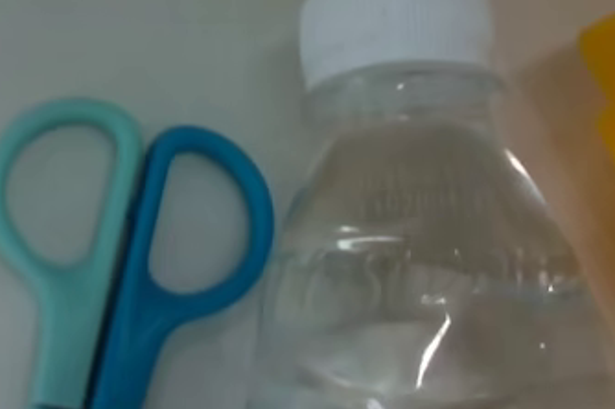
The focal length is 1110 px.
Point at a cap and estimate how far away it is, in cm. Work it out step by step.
Pixel: (406, 13)
Endpoints: (301, 33), (488, 10)
Span in the image = √((488 − 301)² + (33 − 10)²) = 188 px
Actual span ≈ 3.1 cm
Distance from the camera = focal length × actual span ÷ span in the image = 1110 × 3.1 ÷ 188 = 18.3 cm
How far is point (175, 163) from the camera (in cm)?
20.5
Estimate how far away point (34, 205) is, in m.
0.20
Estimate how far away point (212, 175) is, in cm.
20.6
